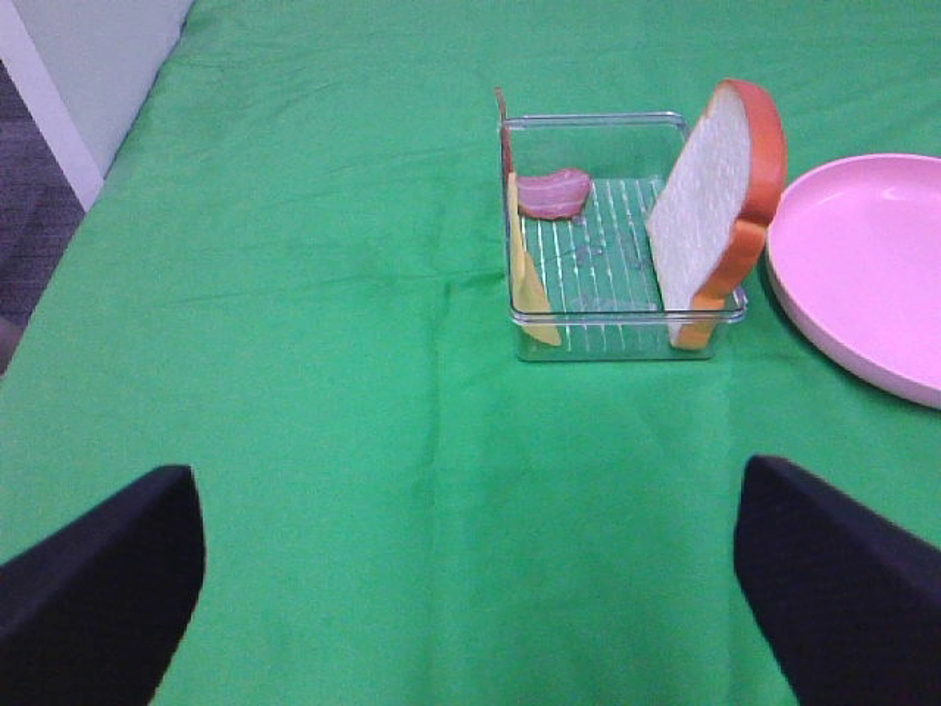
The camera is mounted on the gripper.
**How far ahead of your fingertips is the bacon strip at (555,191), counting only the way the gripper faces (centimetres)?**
43.1 centimetres

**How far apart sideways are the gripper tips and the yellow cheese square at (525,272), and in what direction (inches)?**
right 1.5 inches

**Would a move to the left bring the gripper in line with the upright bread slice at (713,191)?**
no

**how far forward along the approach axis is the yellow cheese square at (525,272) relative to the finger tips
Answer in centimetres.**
30.2 centimetres

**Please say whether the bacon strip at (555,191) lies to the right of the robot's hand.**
yes

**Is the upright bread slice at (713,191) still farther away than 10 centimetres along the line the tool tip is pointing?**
yes

